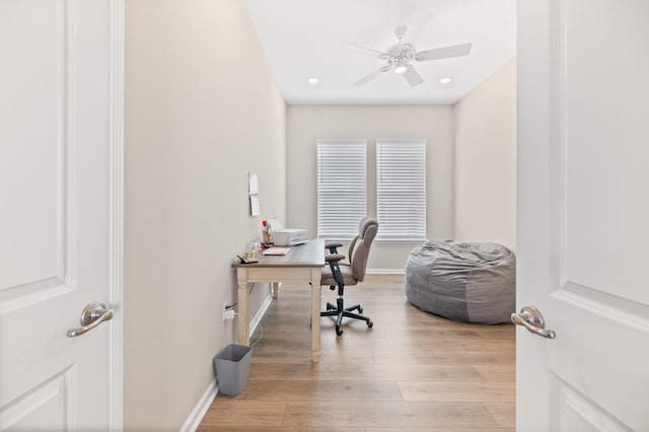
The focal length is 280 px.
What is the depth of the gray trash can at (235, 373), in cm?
175.7
